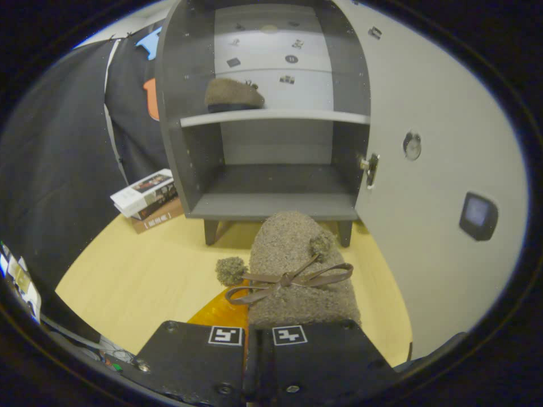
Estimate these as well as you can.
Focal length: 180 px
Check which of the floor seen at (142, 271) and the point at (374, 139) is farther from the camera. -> the floor seen at (142, 271)
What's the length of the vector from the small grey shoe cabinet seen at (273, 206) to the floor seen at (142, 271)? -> 356 millimeters
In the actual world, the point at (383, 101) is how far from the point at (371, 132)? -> 72 millimeters
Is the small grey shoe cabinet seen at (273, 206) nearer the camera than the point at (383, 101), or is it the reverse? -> the point at (383, 101)
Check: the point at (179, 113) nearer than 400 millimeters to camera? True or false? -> true
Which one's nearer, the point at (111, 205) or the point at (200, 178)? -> the point at (200, 178)
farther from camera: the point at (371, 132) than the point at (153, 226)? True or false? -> false
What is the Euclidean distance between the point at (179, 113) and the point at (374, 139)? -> 341 millimeters
